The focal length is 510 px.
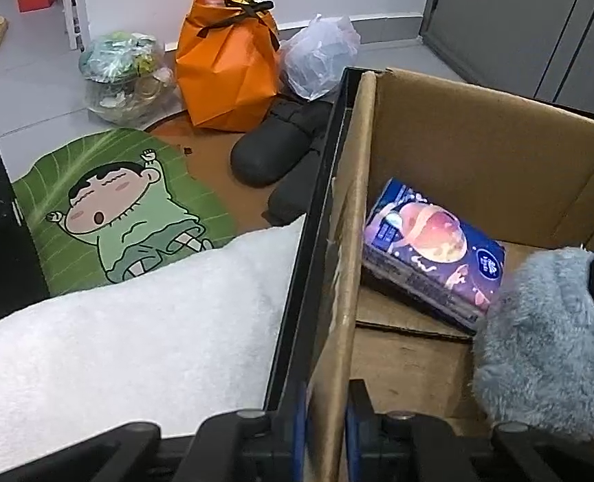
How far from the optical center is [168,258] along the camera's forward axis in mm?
814

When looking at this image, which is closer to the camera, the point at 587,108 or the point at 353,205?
the point at 353,205

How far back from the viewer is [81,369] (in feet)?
0.71

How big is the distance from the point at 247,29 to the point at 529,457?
3.163 feet

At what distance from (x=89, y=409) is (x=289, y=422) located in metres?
0.14

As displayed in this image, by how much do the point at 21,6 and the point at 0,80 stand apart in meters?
0.42

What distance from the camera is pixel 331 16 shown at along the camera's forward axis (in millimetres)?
1234

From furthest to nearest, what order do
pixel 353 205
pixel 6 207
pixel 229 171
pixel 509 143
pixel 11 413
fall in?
pixel 229 171 > pixel 6 207 > pixel 509 143 > pixel 11 413 > pixel 353 205

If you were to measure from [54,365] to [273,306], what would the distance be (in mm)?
111

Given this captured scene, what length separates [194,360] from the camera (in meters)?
0.22

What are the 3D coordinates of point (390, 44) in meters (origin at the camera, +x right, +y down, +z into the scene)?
(0.255, -0.557, 1.352)

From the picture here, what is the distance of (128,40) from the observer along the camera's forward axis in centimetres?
94.3

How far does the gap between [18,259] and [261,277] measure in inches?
20.64

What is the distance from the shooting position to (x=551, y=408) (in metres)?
0.15

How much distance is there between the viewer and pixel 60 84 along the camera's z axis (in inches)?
43.85

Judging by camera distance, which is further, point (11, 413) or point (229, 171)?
point (229, 171)

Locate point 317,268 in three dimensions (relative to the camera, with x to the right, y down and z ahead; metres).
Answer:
(0.009, 0.012, 0.226)

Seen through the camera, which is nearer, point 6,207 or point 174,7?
point 6,207

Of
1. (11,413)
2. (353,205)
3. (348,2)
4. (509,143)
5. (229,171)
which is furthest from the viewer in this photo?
(348,2)

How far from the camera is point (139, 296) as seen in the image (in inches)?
9.59

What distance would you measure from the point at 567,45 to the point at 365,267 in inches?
39.66

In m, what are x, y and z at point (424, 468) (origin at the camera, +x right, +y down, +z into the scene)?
(0.021, 0.038, 0.077)

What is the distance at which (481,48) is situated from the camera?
119.7 centimetres
